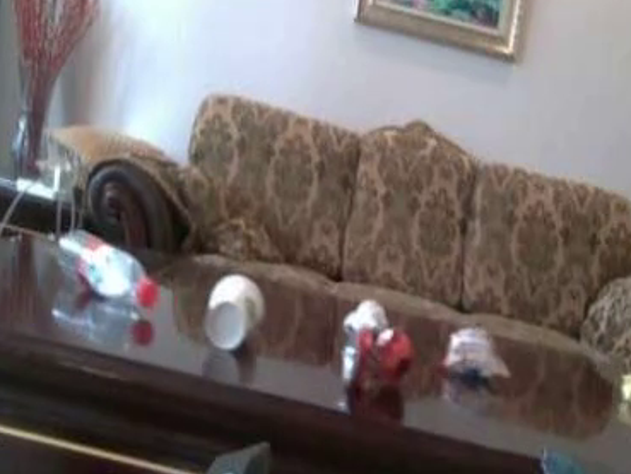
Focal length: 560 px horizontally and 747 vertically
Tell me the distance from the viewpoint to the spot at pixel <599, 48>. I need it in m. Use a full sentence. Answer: The camera is separated from the spot at pixel <599, 48> by 2.76 m.
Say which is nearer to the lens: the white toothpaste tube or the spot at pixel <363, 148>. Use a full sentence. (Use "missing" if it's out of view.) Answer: missing
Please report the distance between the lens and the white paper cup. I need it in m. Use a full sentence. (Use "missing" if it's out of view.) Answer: The camera depth at the white paper cup is 0.85 m.
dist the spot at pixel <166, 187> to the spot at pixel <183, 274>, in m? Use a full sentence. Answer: Measured in 3D, the distance from the spot at pixel <166, 187> to the spot at pixel <183, 274> is 0.84 m.
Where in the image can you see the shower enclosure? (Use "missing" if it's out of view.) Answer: missing
